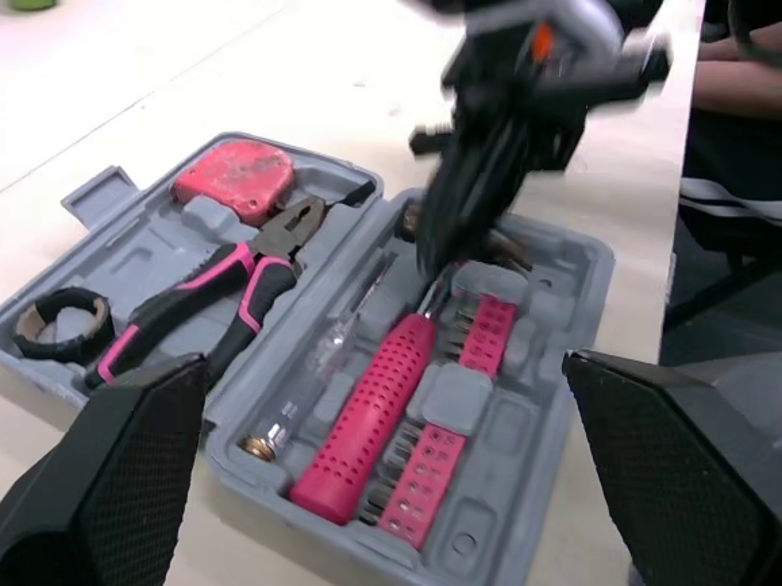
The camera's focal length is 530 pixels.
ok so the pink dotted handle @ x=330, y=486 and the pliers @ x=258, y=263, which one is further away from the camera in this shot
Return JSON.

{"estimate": "pliers"}

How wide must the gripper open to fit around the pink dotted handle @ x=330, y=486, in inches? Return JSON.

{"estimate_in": 0.9}

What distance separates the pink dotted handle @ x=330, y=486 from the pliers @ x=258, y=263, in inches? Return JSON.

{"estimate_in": 4.7}

